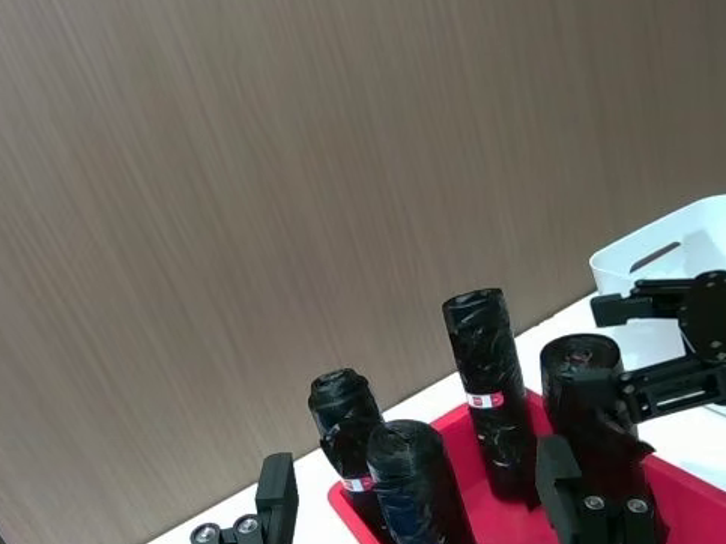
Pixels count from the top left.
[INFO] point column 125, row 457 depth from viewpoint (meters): 0.537
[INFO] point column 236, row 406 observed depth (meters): 0.570
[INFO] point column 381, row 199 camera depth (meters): 0.590
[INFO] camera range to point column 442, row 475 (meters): 0.299
